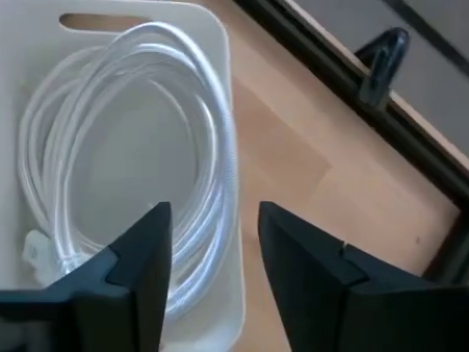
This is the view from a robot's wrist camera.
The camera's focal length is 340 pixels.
How far in front of the tool tip does the white bin seen at (24, 41) sit along the tool axis, ignoring sideways offset in meters? roughly 0.116 m
Wrist camera view: which way, up or down, to aim the gripper at the white bin seen at (24, 41)? up
From the wrist camera, does the white bin seen at (24, 41) show up left or right of the gripper? left
